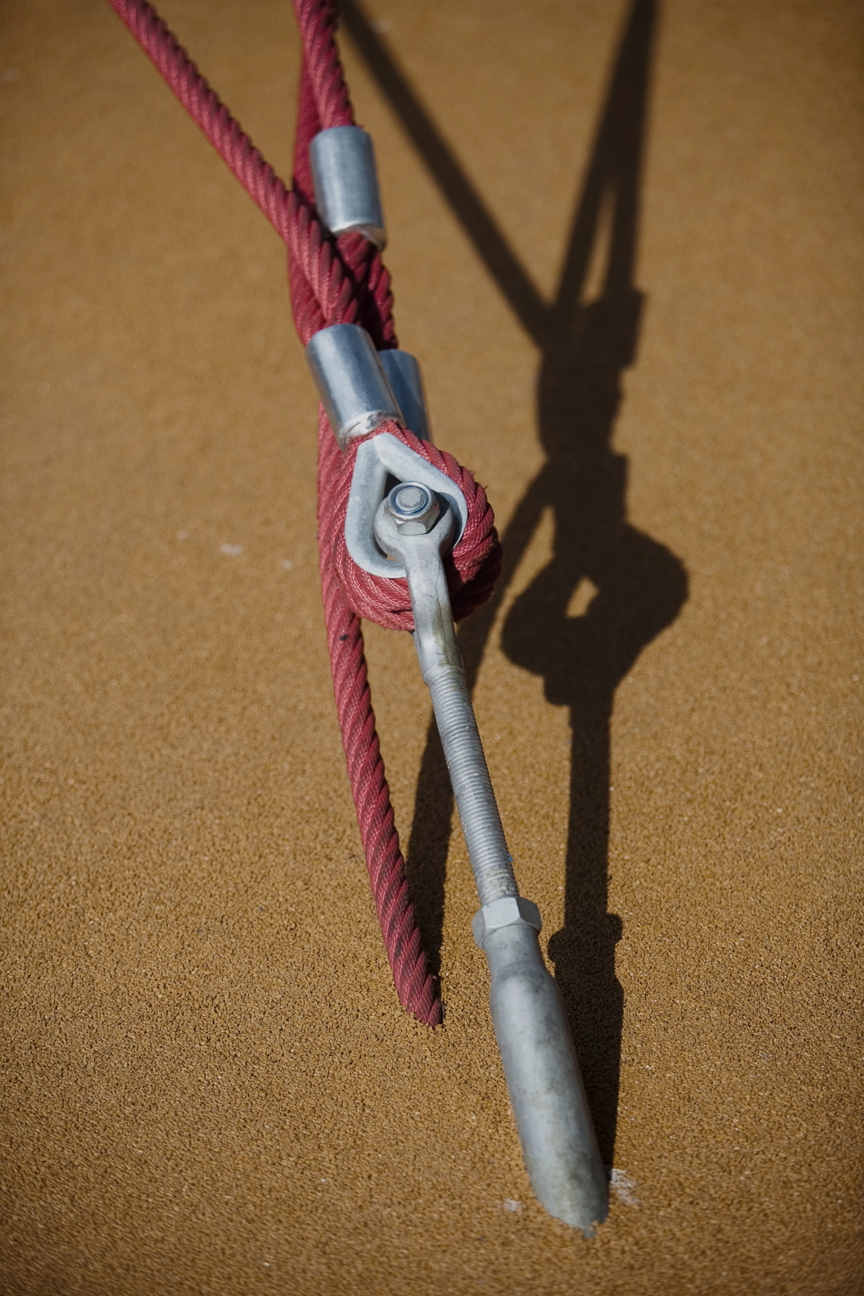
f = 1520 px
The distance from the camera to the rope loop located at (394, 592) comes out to 0.655 m.
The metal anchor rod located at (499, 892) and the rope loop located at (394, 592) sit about 0.135 m from each other.
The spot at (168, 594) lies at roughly 0.938 m from the camera.
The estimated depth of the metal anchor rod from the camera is 0.618 m.
